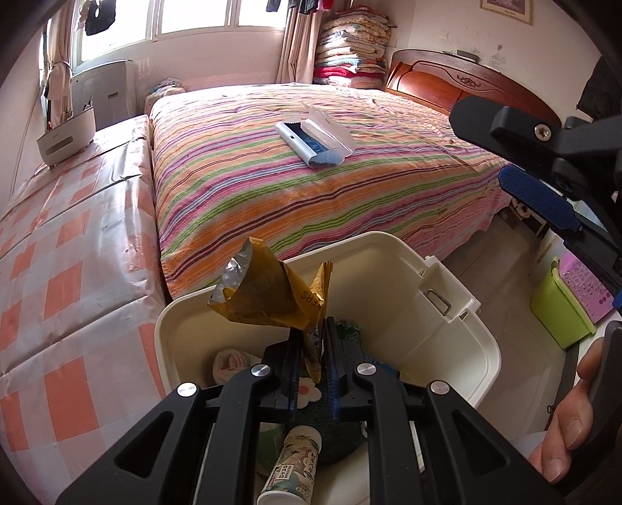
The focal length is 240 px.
The distance from the camera to the bin near (446, 322) comes out to 18.2 cm.
The distance between the lens and the paper cup near (291, 465) is 11.0 cm.
From the lens, point (227, 98) is about 67.3 cm away.
The distance from the camera to point (484, 352) comes out to 14.6 cm.
The estimated depth of the striped bed near (311, 187) from the camera is 26.8 cm.
The camera is separated from the yellow wrapper near (268, 299) by 8.9 cm.
